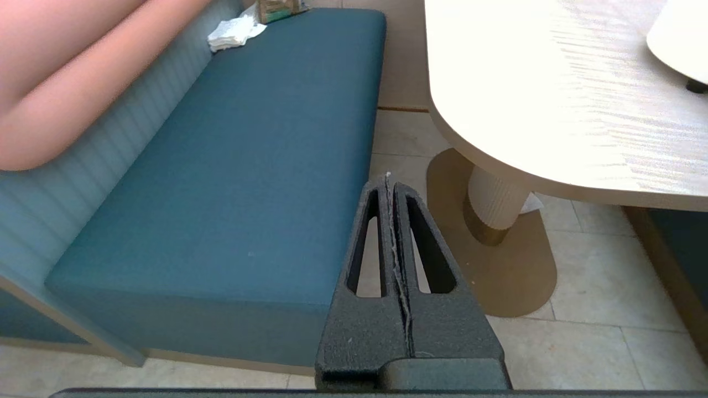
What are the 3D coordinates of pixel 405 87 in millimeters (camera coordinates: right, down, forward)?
(221, -504, 1514)

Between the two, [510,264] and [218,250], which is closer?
[218,250]

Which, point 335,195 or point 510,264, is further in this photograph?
point 510,264

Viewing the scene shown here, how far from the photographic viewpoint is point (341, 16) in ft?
3.937

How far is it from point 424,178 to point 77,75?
1039mm

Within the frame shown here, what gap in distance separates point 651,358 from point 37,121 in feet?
4.562

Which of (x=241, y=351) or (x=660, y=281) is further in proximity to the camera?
(x=660, y=281)

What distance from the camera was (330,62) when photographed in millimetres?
998

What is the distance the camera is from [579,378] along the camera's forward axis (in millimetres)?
891

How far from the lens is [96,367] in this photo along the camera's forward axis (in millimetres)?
887

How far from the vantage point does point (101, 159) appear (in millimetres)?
651

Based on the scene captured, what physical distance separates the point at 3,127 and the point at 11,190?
92 mm

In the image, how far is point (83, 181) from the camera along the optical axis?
610 millimetres

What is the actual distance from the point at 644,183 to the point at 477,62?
0.240 meters

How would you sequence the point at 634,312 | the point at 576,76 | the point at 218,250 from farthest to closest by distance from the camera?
the point at 634,312, the point at 218,250, the point at 576,76

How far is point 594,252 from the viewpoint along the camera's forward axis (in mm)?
1128

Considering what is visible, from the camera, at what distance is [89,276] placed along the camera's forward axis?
54.8cm

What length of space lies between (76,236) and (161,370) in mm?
453

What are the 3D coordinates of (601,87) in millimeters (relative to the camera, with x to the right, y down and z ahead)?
(301, -143, 426)

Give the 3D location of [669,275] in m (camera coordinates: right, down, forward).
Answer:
(0.931, 0.206, 1.033)

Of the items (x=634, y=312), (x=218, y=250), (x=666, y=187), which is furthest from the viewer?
(x=634, y=312)

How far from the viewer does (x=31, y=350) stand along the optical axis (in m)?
0.916

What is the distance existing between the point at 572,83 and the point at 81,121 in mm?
703
